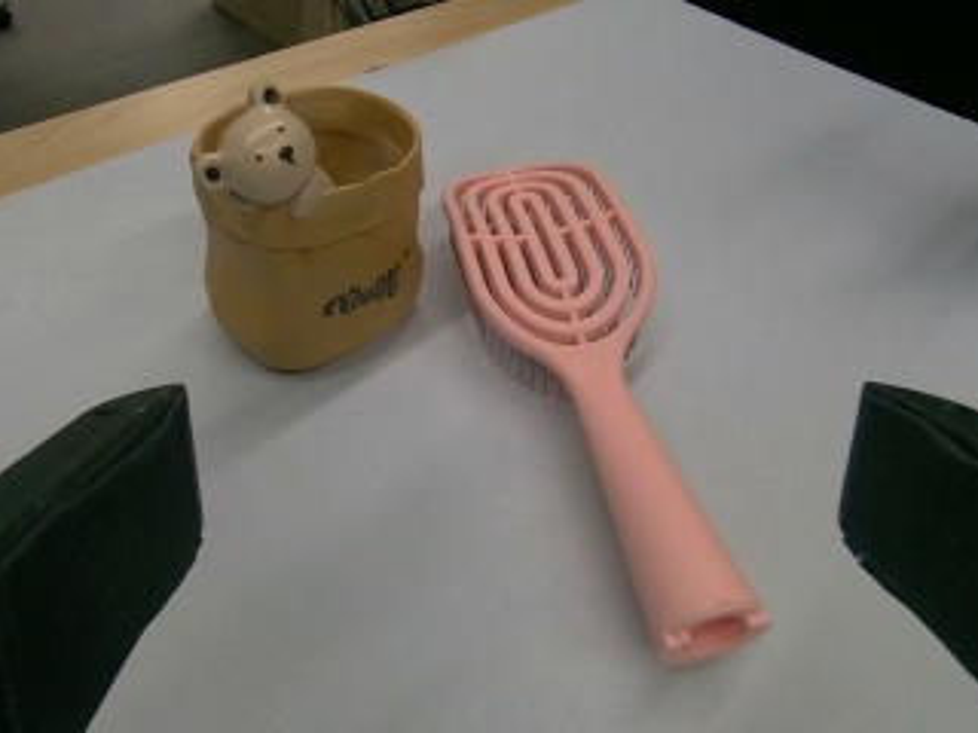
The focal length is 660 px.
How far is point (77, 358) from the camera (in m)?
0.254
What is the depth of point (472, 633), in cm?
19.5
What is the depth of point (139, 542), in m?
0.073
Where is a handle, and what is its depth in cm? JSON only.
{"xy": [707, 618], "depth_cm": 17.1}
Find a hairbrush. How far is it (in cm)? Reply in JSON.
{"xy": [554, 255], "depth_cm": 26.1}
